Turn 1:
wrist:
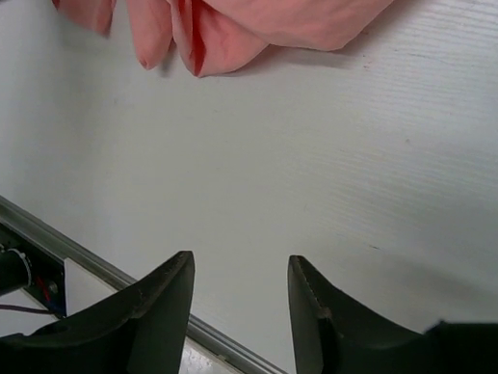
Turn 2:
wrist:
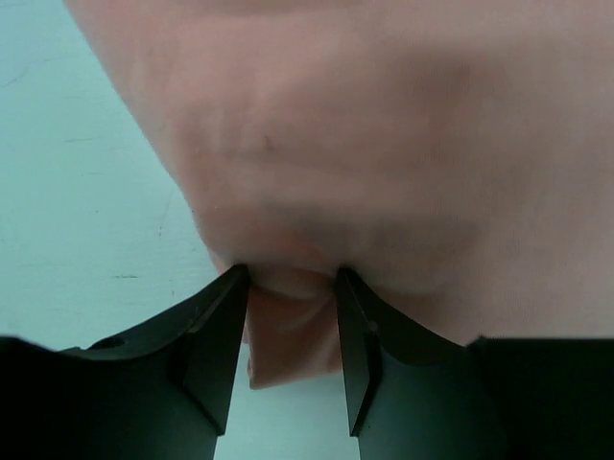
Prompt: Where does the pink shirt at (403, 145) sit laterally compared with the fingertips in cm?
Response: Just about 4.0 cm right.

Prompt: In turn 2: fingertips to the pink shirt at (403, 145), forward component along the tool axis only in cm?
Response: Roughly 2.6 cm ahead of the tips.

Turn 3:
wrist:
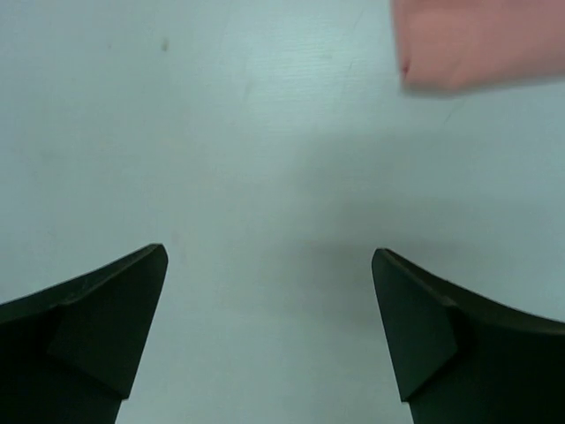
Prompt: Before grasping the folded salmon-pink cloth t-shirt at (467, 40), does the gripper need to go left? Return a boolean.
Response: false

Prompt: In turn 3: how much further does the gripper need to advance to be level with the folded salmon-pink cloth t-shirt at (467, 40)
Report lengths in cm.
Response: Looks like 18.3 cm.

